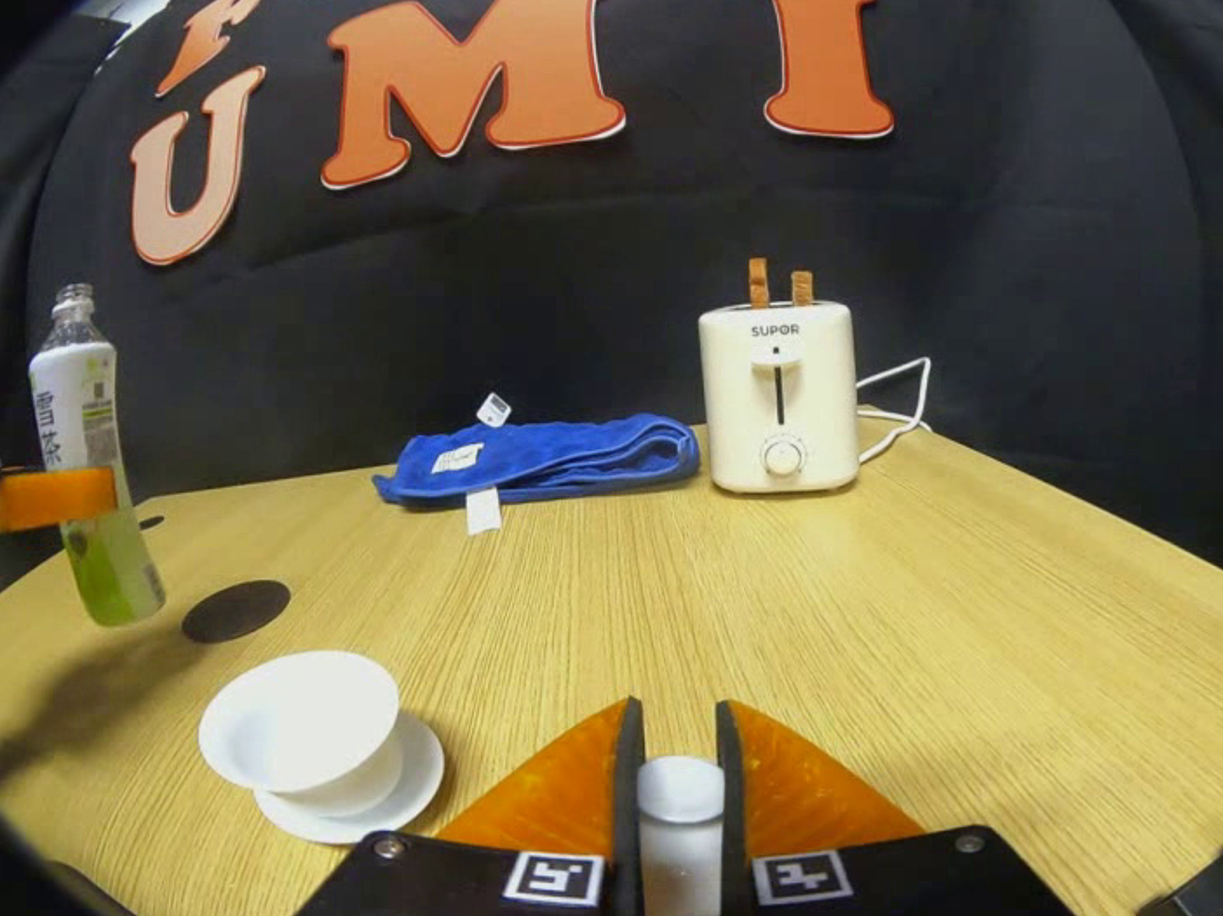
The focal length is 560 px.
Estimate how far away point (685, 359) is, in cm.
66.0
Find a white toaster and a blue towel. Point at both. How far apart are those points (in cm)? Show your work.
White toaster: at (772, 347), depth: about 41.9 cm
Blue towel: at (539, 460), depth: about 53.9 cm
Offset across the image: about 22.8 cm
Depth offset = 53.9 - 41.9 = 12.0 cm
Total distance = sqrt(offset across the image^2 + depth offset^2) = sqrt(22.8^2 + 12.0^2) = 25.8 cm
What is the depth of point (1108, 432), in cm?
57.8
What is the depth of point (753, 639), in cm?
26.9
